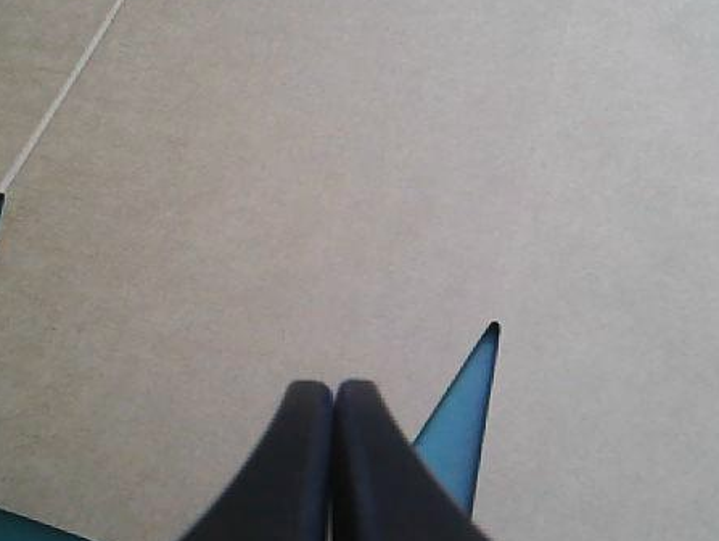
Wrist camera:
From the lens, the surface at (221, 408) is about 21.7 cm away.
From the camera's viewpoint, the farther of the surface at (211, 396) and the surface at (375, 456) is the surface at (211, 396).
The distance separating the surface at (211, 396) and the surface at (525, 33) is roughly 16.5 cm.
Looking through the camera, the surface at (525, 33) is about 27.8 cm away.
